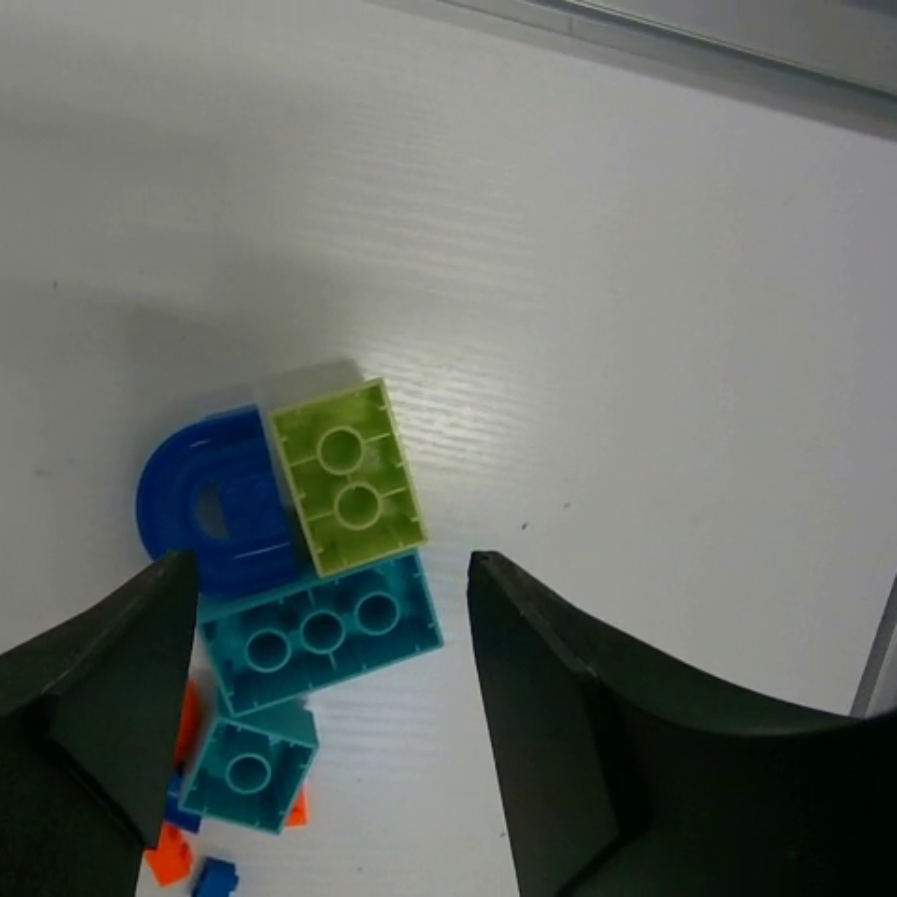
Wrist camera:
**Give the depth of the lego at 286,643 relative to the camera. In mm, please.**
203 millimetres

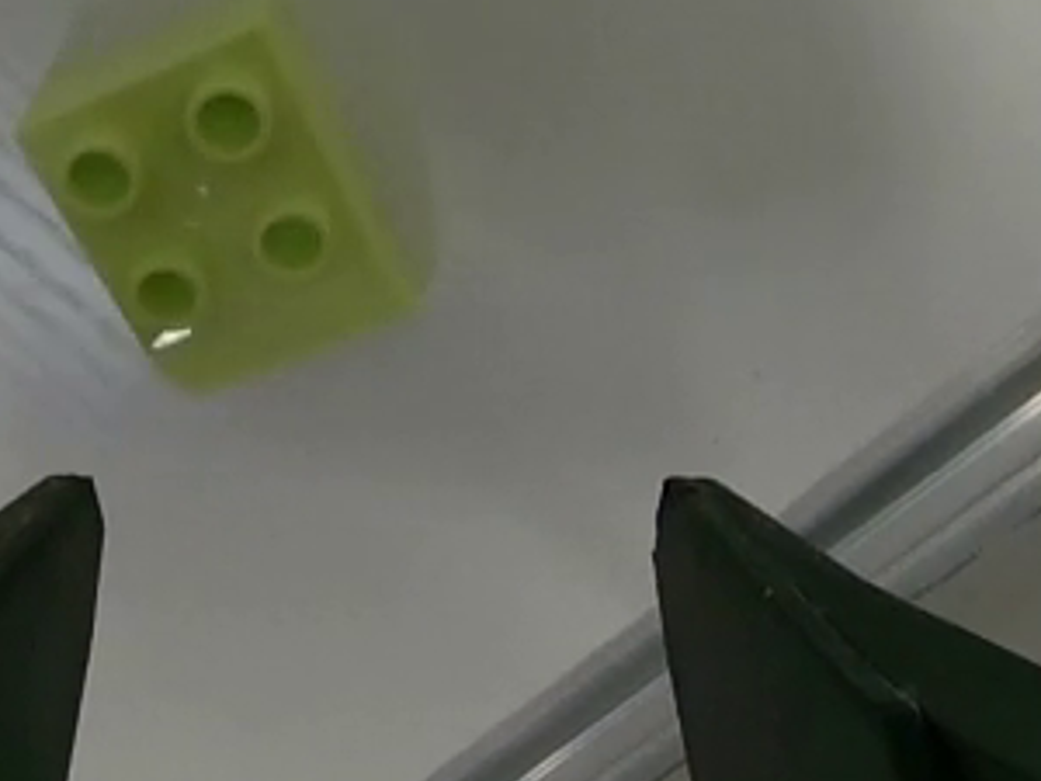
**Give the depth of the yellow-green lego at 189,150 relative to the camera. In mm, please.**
155 millimetres

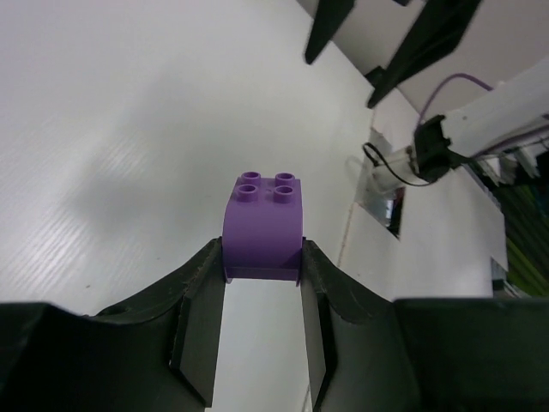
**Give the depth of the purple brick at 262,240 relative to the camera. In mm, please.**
139 millimetres

